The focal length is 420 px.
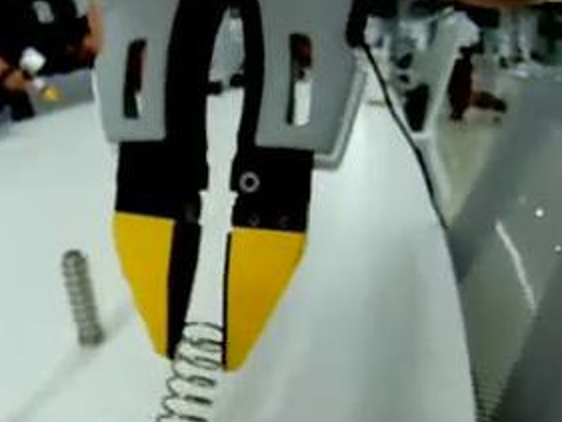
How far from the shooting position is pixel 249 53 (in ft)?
0.394

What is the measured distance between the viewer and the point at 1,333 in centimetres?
22.0

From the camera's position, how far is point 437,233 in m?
0.377

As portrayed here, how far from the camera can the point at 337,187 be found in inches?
19.25

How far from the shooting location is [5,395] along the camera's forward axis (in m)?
0.172

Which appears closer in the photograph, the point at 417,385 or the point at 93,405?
the point at 93,405

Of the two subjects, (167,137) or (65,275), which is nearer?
(167,137)

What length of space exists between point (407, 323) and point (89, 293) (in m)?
0.191

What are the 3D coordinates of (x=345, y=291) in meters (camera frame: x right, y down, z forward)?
(0.045, 0.053, 0.286)

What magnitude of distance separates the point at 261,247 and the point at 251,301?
0.62 inches

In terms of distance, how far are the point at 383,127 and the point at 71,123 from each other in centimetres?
79.3

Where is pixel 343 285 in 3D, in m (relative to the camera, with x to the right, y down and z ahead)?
(0.045, 0.050, 0.294)

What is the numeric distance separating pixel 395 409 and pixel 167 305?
133 mm

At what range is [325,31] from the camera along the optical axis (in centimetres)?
11.2

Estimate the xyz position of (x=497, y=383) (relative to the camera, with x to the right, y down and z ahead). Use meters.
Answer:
(0.167, 0.116, 0.265)

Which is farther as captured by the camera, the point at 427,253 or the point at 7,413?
the point at 427,253

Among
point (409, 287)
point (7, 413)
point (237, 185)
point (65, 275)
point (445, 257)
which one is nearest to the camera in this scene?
point (237, 185)

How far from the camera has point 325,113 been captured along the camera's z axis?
113mm

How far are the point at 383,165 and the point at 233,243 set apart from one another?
0.496m

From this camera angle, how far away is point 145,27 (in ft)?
0.386

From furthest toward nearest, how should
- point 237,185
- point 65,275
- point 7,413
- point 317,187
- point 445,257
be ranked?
point 317,187 > point 445,257 > point 65,275 > point 7,413 > point 237,185

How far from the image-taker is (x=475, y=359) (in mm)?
290

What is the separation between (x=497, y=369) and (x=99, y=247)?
34.2cm
